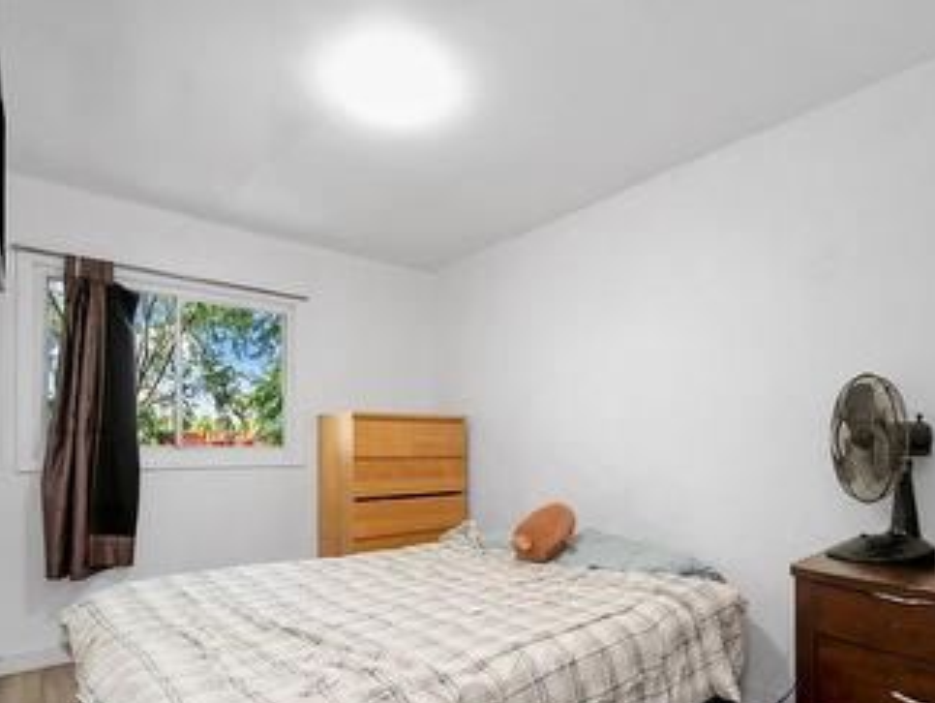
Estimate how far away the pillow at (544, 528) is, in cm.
273.4
